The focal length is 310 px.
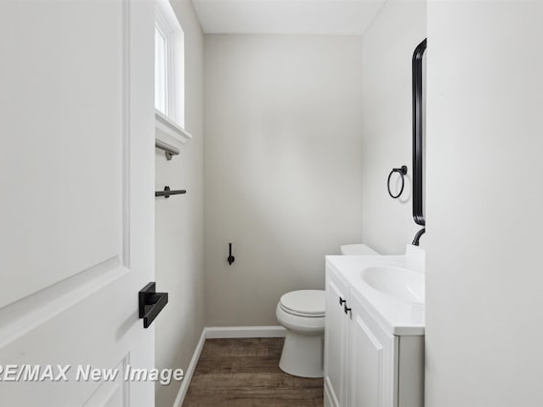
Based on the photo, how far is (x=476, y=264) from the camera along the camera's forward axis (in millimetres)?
694

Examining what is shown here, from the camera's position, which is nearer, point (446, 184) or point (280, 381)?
point (446, 184)

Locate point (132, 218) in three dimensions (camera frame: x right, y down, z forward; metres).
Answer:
(-0.28, 0.03, 0.63)

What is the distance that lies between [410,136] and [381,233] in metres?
0.74

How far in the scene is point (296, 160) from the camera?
2590 mm

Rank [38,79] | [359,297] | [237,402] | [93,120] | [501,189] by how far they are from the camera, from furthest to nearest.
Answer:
[237,402]
[359,297]
[501,189]
[93,120]
[38,79]

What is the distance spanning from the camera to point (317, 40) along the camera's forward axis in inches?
101

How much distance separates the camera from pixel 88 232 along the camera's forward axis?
49 centimetres

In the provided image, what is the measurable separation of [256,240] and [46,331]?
222cm

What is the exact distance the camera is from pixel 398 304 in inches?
41.6

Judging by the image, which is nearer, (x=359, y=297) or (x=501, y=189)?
(x=501, y=189)

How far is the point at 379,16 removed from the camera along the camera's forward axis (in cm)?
224

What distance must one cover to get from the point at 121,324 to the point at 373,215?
81.3 inches

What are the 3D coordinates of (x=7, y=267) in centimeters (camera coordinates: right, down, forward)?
(-29, 7, 34)

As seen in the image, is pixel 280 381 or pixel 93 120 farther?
pixel 280 381

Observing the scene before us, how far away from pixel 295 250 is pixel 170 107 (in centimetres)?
148

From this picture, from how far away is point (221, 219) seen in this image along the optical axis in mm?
2587

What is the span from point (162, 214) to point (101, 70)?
102 cm

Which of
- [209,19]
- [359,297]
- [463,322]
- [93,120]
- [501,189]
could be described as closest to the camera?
[93,120]

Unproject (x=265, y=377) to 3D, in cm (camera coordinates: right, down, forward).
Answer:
(-4, 113, 203)

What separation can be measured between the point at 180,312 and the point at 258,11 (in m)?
2.10

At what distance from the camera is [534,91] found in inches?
21.7

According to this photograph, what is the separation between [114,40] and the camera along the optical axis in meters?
0.56
